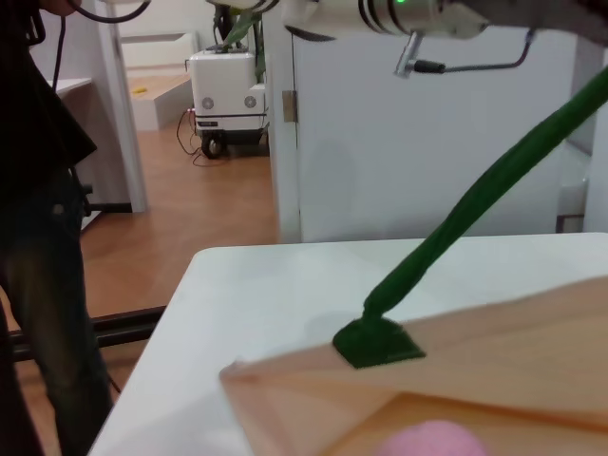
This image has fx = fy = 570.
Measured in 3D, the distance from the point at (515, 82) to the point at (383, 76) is 18.3 cm.
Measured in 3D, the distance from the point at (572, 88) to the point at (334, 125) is 33.2 cm.
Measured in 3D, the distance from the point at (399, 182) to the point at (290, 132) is 18.0 cm.
